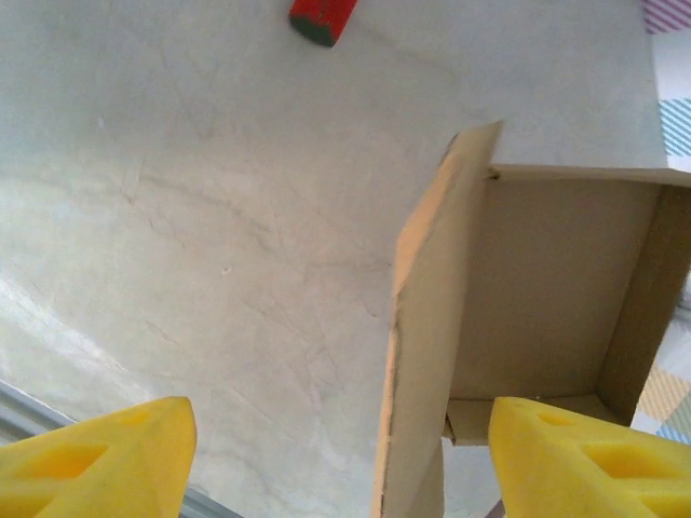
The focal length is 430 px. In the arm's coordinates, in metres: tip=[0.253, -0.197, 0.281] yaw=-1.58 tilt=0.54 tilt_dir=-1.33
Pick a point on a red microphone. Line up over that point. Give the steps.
Red microphone: pixel (320, 21)
Where the gripper would land: (157, 210)
Gap right in the image ≈ 0.113 m
Gap up in the image ≈ 0.126 m
Image right, in the arm's axes = (cos(yaw), sin(yaw)) = (cos(-1.58), sin(-1.58)) = (-0.009, -1.000)
Image up, in the arm's axes = (-sin(yaw), cos(yaw)) = (1.000, -0.009)
Move = gap right × image right + gap up × image up = 0.113 × (-0.009, -1.000) + 0.126 × (1.000, -0.009) = (0.125, -0.114) m
Target = tip + move = (0.253, -0.197) + (0.125, -0.114) = (0.378, -0.311) m
Length of the move = √(0.125² + (-0.114)²) = 0.169 m
Already lined up (within 0.02 m)? 0.169 ≥ 0.02, so no
